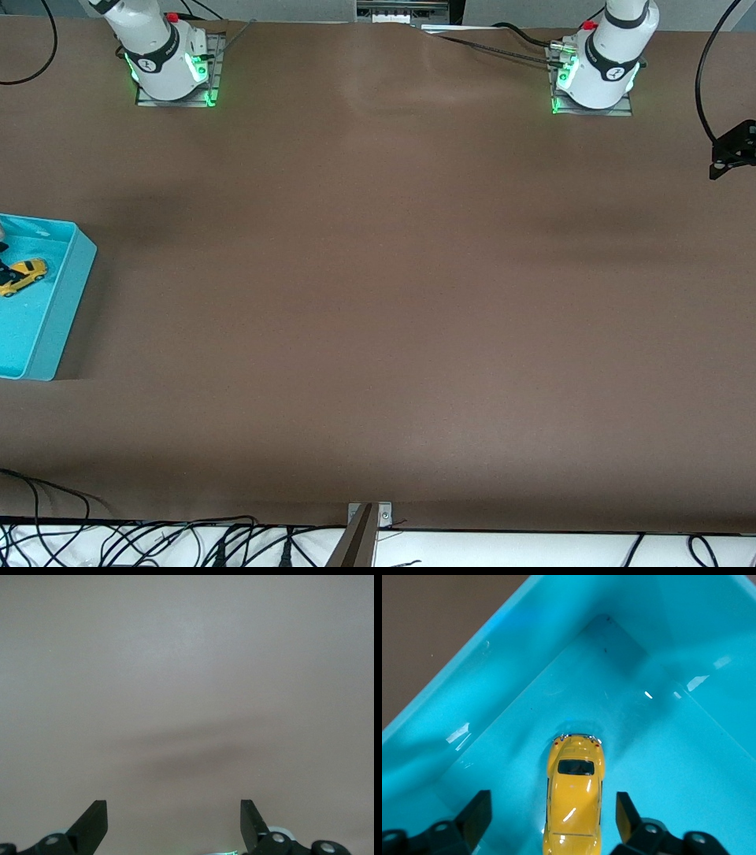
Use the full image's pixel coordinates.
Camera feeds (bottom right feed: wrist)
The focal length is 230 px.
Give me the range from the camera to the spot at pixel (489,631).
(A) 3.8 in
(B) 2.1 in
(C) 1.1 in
(A)
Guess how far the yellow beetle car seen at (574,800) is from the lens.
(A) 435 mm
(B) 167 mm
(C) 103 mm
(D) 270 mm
(B)
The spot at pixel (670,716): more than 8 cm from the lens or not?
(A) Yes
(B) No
(A)
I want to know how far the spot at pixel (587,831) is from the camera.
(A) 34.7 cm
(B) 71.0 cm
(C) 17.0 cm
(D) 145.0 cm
(C)
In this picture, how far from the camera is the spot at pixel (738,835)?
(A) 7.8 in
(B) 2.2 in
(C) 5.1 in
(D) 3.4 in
(A)
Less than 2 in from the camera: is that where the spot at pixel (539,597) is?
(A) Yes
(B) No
(B)
